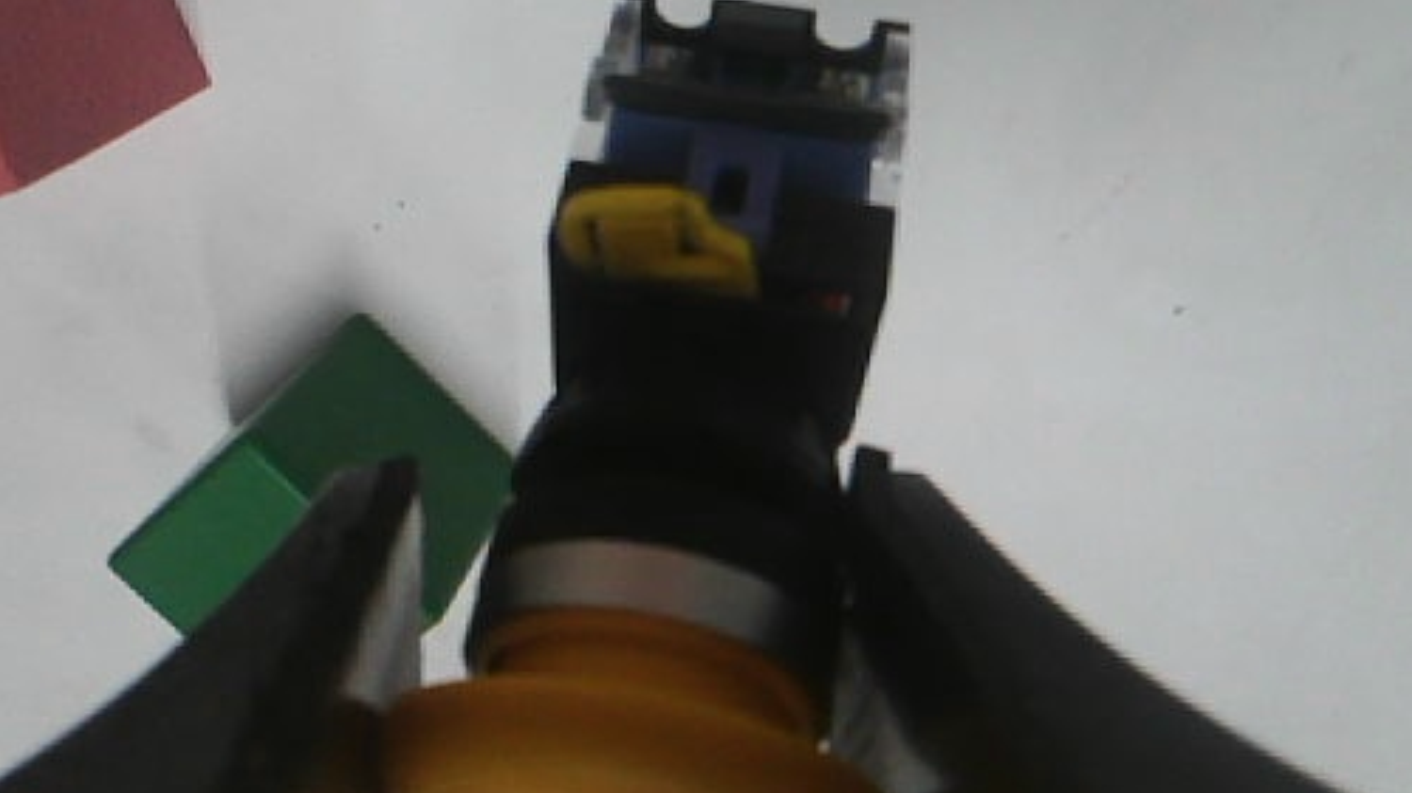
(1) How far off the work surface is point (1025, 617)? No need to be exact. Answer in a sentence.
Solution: It's 15 centimeters up.
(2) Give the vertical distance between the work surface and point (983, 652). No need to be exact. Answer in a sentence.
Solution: Its height is 16 centimeters.
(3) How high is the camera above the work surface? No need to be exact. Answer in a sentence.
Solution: The camera is at 23 centimeters.
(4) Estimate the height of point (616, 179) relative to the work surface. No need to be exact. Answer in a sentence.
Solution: It's 12 centimeters up.
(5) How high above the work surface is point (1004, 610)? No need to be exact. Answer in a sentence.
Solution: It's 15 centimeters up.
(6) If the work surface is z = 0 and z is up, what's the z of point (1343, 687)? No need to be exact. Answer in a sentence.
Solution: Its height is 0 centimeters.
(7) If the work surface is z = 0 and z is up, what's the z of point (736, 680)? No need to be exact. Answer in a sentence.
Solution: Its height is 15 centimeters.
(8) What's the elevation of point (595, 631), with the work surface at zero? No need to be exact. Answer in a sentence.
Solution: It's 16 centimeters up.
